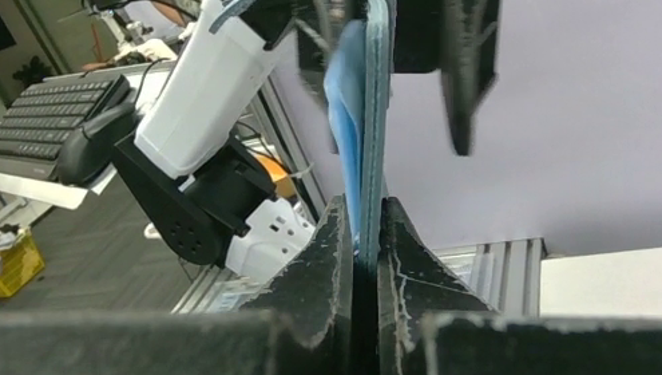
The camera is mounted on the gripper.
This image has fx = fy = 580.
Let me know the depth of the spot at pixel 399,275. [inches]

3.7 inches.

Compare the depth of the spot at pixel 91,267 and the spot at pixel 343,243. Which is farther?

The spot at pixel 91,267.

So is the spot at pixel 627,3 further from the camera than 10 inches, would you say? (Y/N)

Y.

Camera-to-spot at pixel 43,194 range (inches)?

24.2 inches.

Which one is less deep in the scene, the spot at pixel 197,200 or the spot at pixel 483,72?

The spot at pixel 483,72.

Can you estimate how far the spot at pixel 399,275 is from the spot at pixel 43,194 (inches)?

23.8 inches.

